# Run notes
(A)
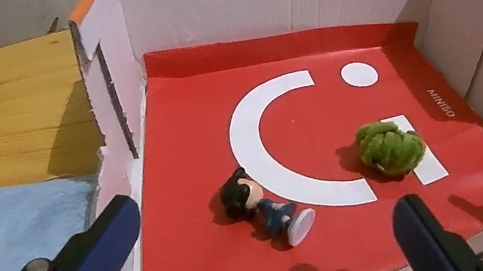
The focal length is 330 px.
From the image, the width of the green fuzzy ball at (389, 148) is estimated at 3.1cm.
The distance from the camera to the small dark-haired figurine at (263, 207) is 16.4cm.
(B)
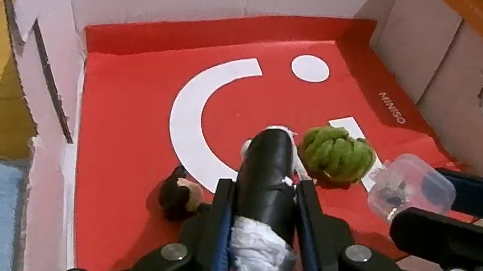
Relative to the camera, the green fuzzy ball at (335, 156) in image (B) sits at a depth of 18.6cm.
